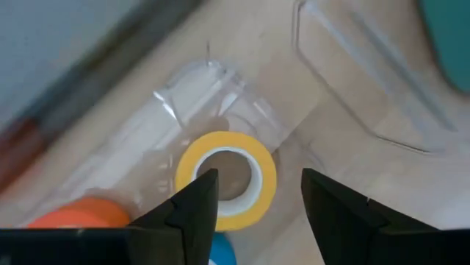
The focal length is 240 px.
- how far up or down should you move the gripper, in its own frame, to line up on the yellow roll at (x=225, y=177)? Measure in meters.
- It's 0.030 m down.
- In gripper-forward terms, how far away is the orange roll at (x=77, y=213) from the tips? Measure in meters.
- Estimated 0.017 m.
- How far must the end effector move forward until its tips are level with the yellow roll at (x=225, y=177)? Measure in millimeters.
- Close to 51 mm.
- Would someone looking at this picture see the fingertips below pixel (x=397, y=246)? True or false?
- False.
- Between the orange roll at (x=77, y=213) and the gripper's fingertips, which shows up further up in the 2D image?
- In the 2D image, the gripper's fingertips appear further up.
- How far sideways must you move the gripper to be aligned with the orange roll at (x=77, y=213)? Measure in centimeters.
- Estimate: 10.3 cm to the left.
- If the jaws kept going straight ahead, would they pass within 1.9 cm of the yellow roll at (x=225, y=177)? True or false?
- false
